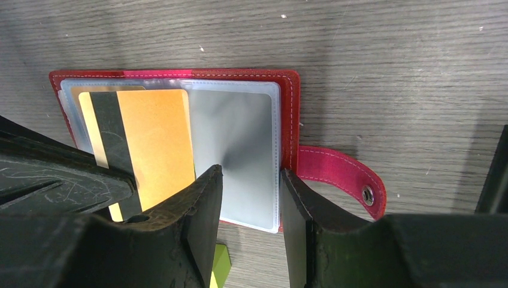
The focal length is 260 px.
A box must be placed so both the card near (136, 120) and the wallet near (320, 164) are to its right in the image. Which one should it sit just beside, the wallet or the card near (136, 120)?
the card
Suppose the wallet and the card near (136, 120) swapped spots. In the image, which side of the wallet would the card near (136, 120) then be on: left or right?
right
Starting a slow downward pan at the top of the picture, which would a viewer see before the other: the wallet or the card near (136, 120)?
the card
